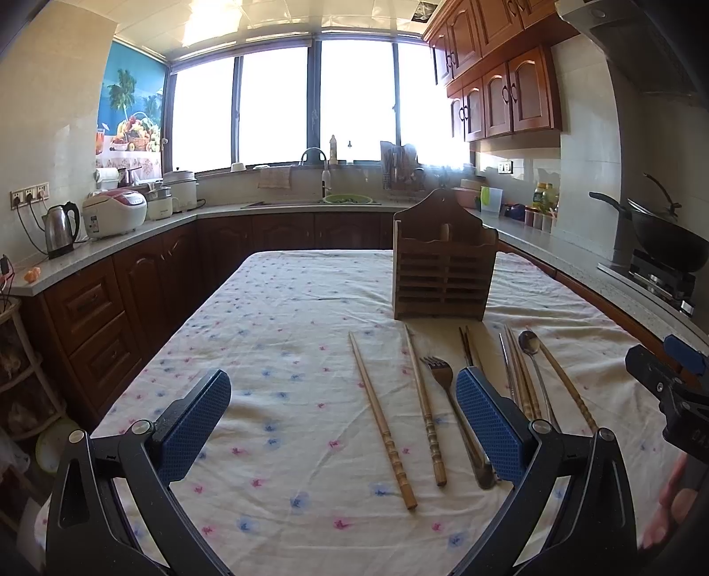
[request] Identify the one closer to the camera: pixel [415, 265] or pixel [451, 373].
[reply] Pixel [451, 373]
[request] Compared with pixel [395, 67], is pixel [360, 409] farther from the camera?
[reply] No
[request] Pixel [552, 418] vs pixel [451, 161]: is the first one nearer the camera?
[reply] Yes
[request] Measure how far pixel [415, 265] and pixel [552, 418] are from each other.
[reply] 25.5 centimeters
[request] distance camera pixel [286, 178]
[reply] 181.6 centimeters
